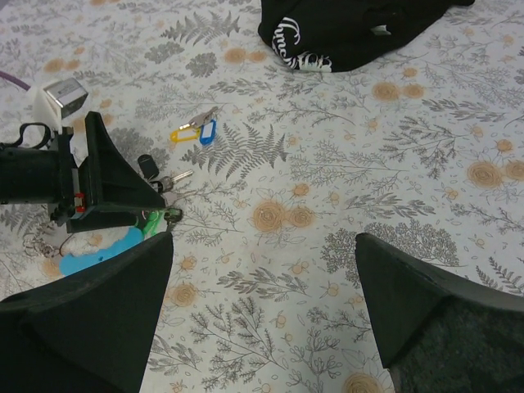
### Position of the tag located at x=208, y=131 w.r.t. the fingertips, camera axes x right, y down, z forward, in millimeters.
(-85, -123, 335)

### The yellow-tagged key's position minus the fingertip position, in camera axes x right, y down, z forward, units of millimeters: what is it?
(-116, -119, 339)

